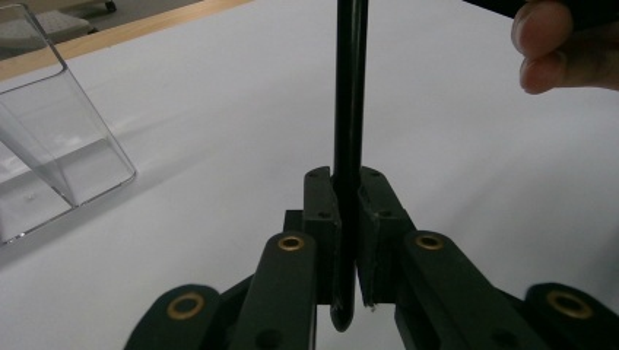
Query: What depth would a depth sensor at the camera report for point (69, 245) (inches)? Round it. Write numbers in words.
Result: Eight inches
Query: What depth would a depth sensor at the camera report for the makeup brush at (349, 110) (inches)? Round it. Write numbers in words.
Result: Three inches
Query: What's the z-distance of point (139, 257) from the camera (inches)? Round it. Write numbers in words.
Result: Seven inches
Query: Compared with point (456, 126), is point (565, 244) closer to the camera?
Result: Yes
Query: Depth of point (593, 197) from the viewer (inches)? Round it. Write numbers in words.
Result: Eight inches
